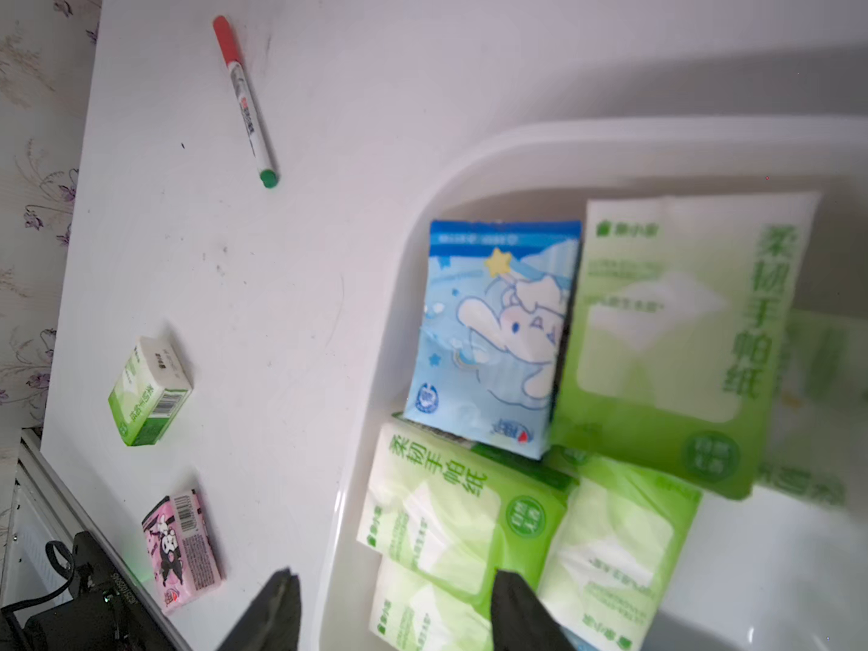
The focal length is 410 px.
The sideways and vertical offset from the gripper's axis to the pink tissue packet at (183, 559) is 15 centimetres left and 16 centimetres down.
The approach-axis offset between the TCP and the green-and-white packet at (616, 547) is 4 centimetres.
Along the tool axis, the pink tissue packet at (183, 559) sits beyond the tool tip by 14 centimetres.
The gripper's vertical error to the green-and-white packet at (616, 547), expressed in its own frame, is 3 centimetres down.
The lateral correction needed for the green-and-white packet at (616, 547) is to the right.
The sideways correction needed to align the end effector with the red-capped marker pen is 12 centimetres left.
